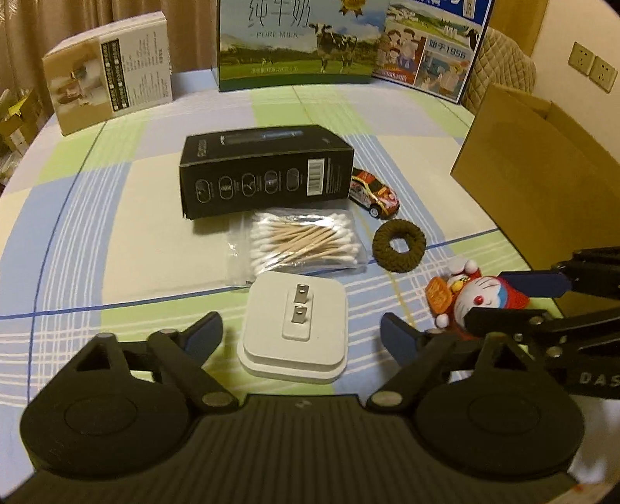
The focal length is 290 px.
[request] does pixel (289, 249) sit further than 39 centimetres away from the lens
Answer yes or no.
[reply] No.
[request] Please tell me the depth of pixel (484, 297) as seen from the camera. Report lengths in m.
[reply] Its depth is about 0.149 metres.
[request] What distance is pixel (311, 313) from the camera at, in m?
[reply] Roughly 0.135 metres.
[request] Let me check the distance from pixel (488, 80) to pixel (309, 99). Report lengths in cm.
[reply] Roughly 54.4 centimetres.
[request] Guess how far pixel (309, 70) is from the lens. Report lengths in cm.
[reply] Somewhere near 40.2 centimetres.
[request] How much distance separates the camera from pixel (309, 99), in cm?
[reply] I'd estimate 38.6 centimetres.
